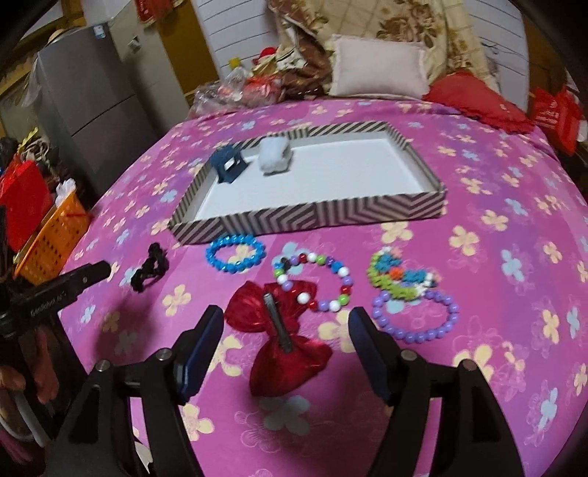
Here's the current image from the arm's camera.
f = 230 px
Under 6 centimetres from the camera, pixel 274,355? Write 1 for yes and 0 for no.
0
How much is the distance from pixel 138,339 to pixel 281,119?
about 585 millimetres
